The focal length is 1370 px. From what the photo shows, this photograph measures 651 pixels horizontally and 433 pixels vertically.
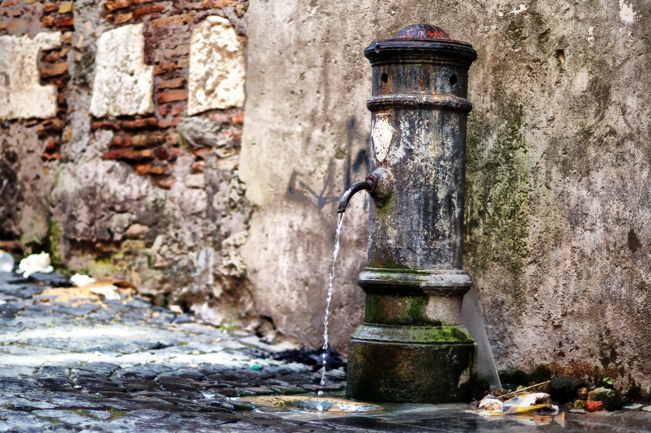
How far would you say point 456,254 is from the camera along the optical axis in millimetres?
6150

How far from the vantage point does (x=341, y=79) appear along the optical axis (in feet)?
25.7

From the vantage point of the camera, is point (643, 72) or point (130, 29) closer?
point (643, 72)

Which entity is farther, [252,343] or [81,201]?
[81,201]

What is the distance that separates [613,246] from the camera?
5934mm

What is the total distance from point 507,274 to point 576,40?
1145mm

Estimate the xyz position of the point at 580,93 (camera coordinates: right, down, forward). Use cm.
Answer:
(115, -56, 619)

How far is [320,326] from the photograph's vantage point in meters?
7.95

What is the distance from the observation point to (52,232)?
10585 mm

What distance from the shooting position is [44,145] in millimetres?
10775

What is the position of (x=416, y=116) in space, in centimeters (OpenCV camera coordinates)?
(40, -44, 599)

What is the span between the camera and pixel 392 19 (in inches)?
294

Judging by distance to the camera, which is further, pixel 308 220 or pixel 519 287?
pixel 308 220

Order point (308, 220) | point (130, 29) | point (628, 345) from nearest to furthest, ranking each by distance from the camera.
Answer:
point (628, 345), point (308, 220), point (130, 29)

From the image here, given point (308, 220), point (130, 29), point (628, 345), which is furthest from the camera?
point (130, 29)

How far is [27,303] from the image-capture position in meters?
9.08

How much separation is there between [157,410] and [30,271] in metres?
5.87

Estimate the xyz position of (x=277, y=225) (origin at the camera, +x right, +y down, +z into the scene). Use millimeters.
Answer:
(-293, 53, 8335)

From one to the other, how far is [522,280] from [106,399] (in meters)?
2.21

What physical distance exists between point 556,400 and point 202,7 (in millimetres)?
4296

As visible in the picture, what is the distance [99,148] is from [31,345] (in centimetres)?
327

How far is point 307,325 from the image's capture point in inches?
317

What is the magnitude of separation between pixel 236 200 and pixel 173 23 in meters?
1.51
